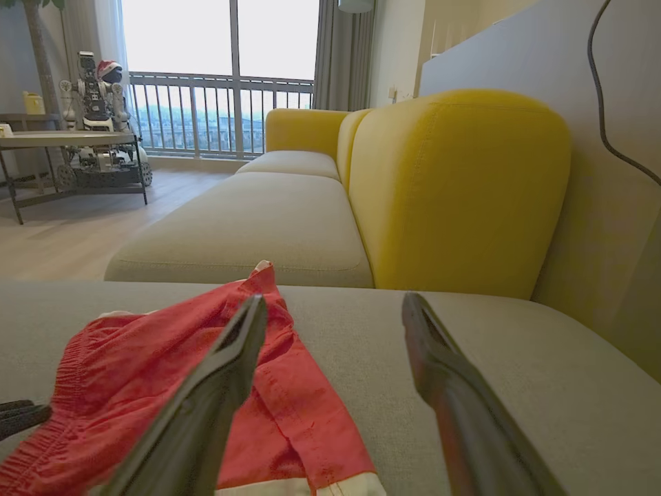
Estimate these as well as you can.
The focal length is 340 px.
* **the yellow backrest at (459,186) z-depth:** 541 mm.
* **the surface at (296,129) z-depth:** 2451 mm.
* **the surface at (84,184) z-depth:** 2334 mm.
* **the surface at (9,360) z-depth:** 317 mm.
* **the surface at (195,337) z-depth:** 321 mm.
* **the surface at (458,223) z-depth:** 564 mm.
